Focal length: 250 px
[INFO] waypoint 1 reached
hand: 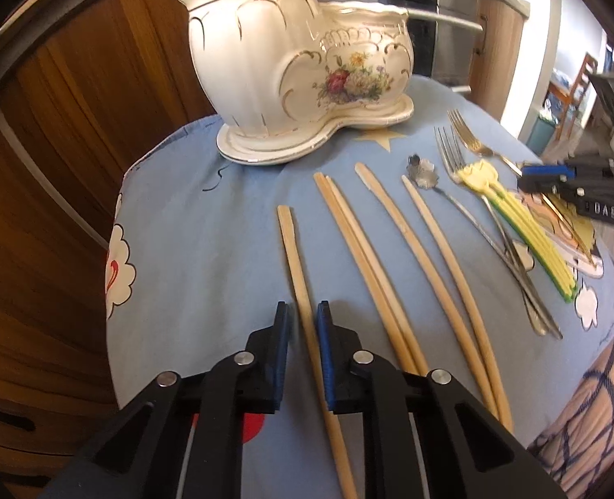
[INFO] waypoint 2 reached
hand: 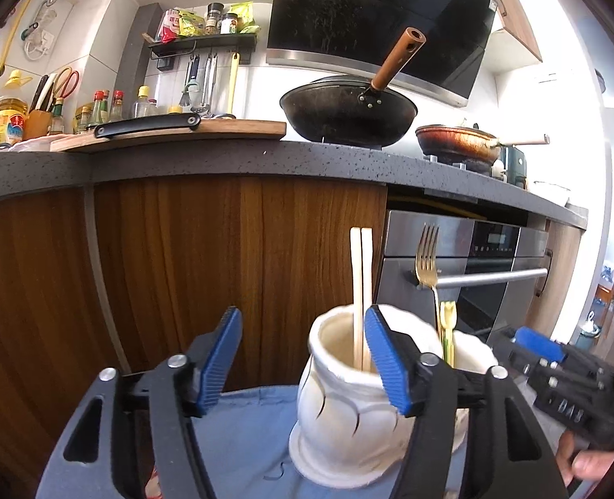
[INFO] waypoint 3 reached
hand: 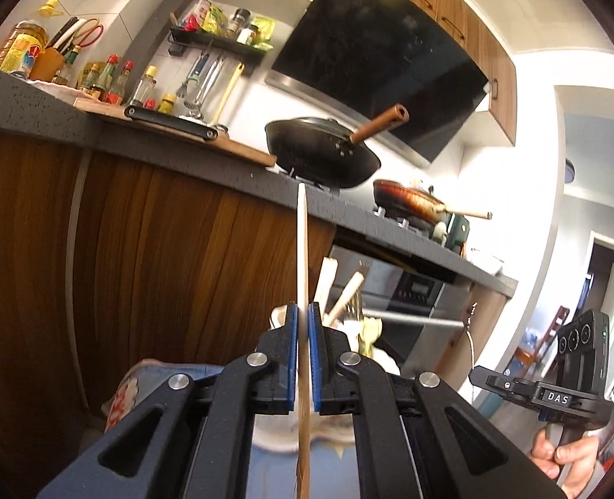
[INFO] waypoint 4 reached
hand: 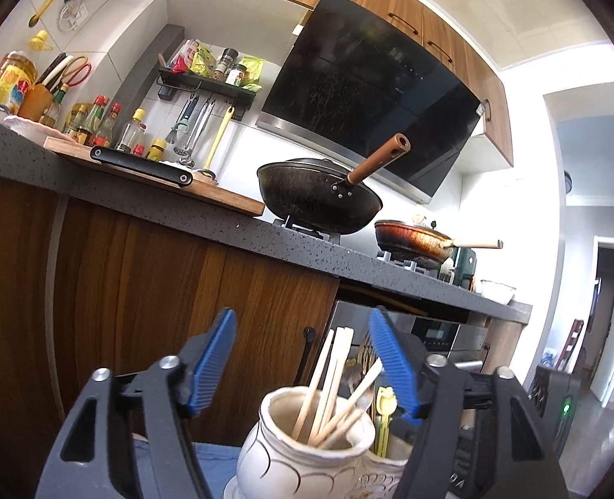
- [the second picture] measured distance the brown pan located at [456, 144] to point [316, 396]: 30.2 inches.
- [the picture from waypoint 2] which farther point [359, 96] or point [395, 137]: Point [395, 137].
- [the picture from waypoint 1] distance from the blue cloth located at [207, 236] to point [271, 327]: 3.4 inches.
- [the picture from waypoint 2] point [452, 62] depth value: 27.4 inches.
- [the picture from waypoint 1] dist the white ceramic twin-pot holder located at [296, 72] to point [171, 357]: 7.1 inches.
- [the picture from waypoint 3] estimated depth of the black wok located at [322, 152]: 23.2 inches.
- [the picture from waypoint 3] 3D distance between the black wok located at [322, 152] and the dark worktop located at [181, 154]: 14.4 inches.
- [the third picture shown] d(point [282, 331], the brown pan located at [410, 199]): 32.4 inches.
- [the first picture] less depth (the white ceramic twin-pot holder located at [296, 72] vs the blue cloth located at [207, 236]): The white ceramic twin-pot holder.
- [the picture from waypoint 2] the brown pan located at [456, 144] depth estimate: 24.0 inches.
